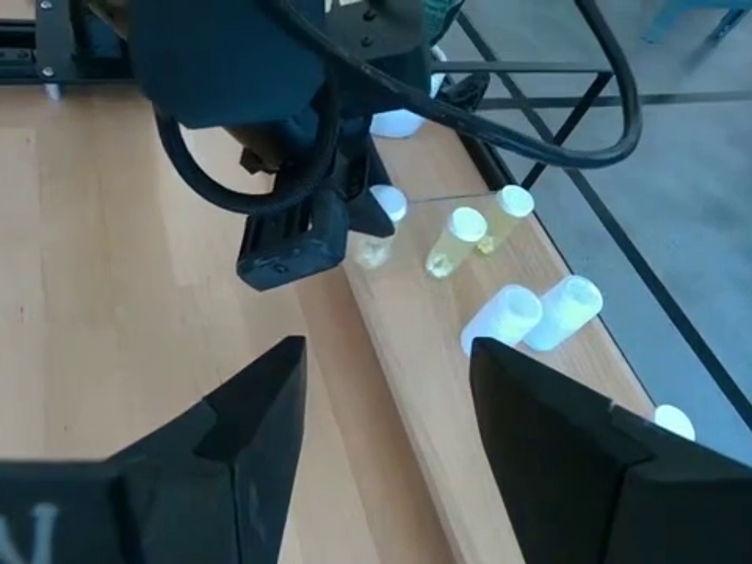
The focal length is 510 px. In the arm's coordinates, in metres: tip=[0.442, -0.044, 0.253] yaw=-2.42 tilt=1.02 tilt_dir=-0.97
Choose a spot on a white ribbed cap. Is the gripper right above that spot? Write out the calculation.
White ribbed cap: pixel (390, 196)
Going straight down, the gripper lands at: (273, 557)
Error right in the image ~ 0.050 m
Error up in the image ~ 0.194 m
Image right, in the arm's axes = (cos(yaw), sin(yaw)) = (cos(-2.42), sin(-2.42)) = (-0.751, -0.661)
Image up, in the arm's axes = (-sin(yaw), cos(yaw)) = (0.661, -0.751)
Move = error right * image right + error up * image up = 0.050 * (-0.751, -0.661) + 0.194 * (0.661, -0.751) = (0.091, -0.179) m
New position = tip + move = (0.442, -0.044) + (0.091, -0.179) = (0.533, -0.223) m
Distance to move = sqrt(0.091**2 + (-0.179)**2) = 0.201 m
Lined up (within 0.02 m)? 0.201 >= 0.02, so no
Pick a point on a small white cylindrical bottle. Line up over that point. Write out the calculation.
Small white cylindrical bottle: pixel (571, 303)
Going straight down, the gripper lands at: (273, 557)
Error right in the image ~ 0.184 m
Error up in the image ~ 0.146 m
Image right, in the arm's axes = (cos(yaw), sin(yaw)) = (cos(-2.42), sin(-2.42)) = (-0.751, -0.661)
Image up, in the arm's axes = (-sin(yaw), cos(yaw)) = (0.661, -0.751)
Move = error right * image right + error up * image up = 0.184 * (-0.751, -0.661) + 0.146 * (0.661, -0.751) = (-0.042, -0.231) m
New position = tip + move = (0.442, -0.044) + (-0.042, -0.231) = (0.400, -0.275) m
Distance to move = sqrt((-0.042)**2 + (-0.231)**2) = 0.235 m
Lined up to begin with (within 0.02 m)? 0.235 >= 0.02, so no
